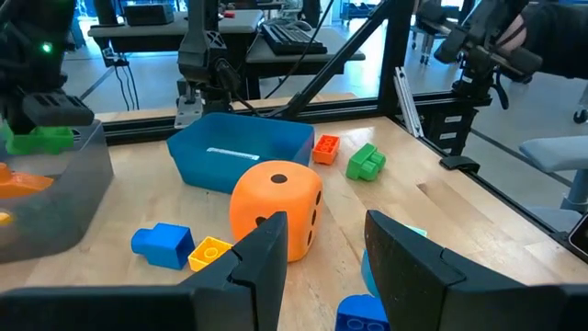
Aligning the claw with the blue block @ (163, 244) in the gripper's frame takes 14 cm left and 11 cm down.
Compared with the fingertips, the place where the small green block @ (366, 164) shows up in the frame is higher.
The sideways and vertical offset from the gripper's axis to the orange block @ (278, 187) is 3 cm left and 6 cm down.
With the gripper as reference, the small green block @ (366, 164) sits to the right.
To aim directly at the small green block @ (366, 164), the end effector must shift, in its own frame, down.
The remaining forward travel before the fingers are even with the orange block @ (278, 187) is 17 cm.
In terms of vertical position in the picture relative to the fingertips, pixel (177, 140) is further up.
